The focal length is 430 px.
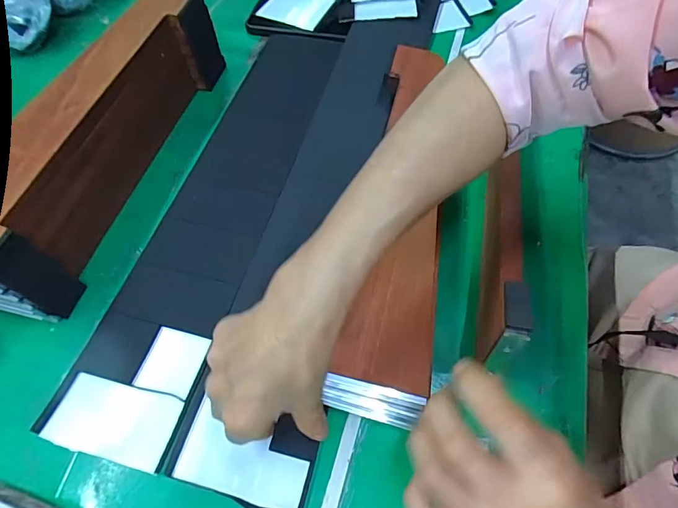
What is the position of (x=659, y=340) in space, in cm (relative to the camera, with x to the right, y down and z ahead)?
(26.7, 7.2, 35.9)

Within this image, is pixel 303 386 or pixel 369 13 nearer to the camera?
pixel 303 386

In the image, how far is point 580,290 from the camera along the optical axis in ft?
1.140

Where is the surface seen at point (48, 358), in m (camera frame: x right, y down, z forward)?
(-0.229, 0.082, 0.340)

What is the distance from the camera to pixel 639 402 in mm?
364

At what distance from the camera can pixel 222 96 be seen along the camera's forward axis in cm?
50.0

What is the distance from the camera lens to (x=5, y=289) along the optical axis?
304 millimetres

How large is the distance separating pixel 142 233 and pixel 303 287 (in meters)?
0.244

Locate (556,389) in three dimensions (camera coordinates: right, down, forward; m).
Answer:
(0.159, 0.099, 0.316)

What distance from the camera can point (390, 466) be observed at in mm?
294

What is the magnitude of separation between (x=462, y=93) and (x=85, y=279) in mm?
346

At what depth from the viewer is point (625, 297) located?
1.451 ft

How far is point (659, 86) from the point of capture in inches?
7.82

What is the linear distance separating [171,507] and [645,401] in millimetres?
371

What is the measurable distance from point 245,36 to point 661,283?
0.558 metres

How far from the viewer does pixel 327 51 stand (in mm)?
529

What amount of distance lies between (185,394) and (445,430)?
19.9cm

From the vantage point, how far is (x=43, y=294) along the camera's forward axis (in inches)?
13.25

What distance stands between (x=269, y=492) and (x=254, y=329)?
0.410 feet

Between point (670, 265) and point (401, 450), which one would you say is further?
point (670, 265)

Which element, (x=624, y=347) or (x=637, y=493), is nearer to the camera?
(x=637, y=493)

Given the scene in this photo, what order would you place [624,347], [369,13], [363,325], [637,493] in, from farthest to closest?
[369,13]
[624,347]
[637,493]
[363,325]

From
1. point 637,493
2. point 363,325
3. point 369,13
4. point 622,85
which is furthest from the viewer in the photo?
point 369,13
